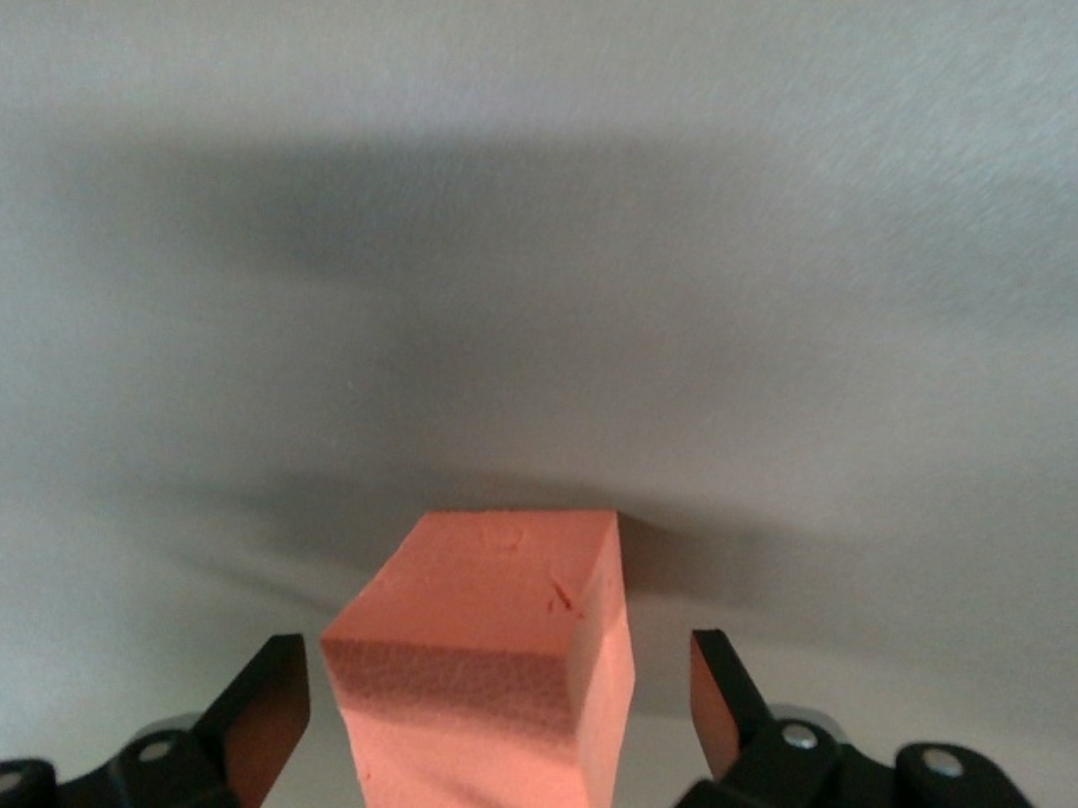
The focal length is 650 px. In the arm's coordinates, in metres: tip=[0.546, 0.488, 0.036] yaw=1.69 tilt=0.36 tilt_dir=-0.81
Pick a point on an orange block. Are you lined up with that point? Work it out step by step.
Orange block: pixel (490, 659)
Spot straight below the gripper: (500, 643)
Offset right in the picture ≈ 0.010 m
Offset up in the picture ≈ 0.023 m, ignoring height (the point only appears below the landing spot because of the viewpoint)
Picture right, in the arm's axes = (cos(yaw), sin(yaw)) = (cos(1.69), sin(1.69)) = (-0.119, 0.993)
Picture up, in the arm's axes = (-sin(yaw), cos(yaw)) = (-0.993, -0.119)
Move = offset right * picture right + offset up * picture up = 0.010 * (-0.119, 0.993) + 0.023 * (-0.993, -0.119) = (-0.024, 0.007) m
Goal = tip + move = (0.546, 0.488) + (-0.024, 0.007) = (0.522, 0.495) m
Length of the move = sqrt((-0.024)^2 + 0.007^2) = 0.025 m
Lined up (within 0.02 m)? 0.025 >= 0.02, so no
